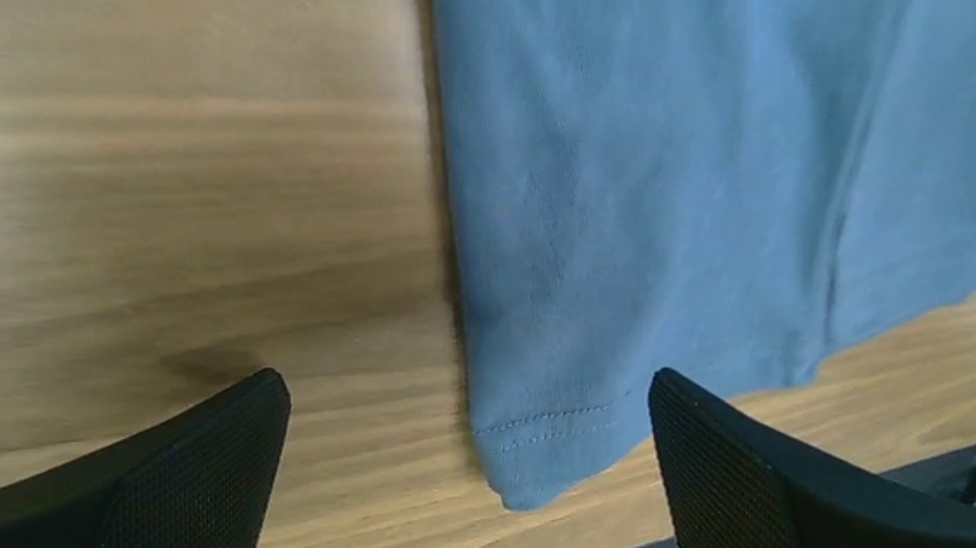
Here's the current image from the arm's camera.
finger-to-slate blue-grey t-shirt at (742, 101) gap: 98 mm
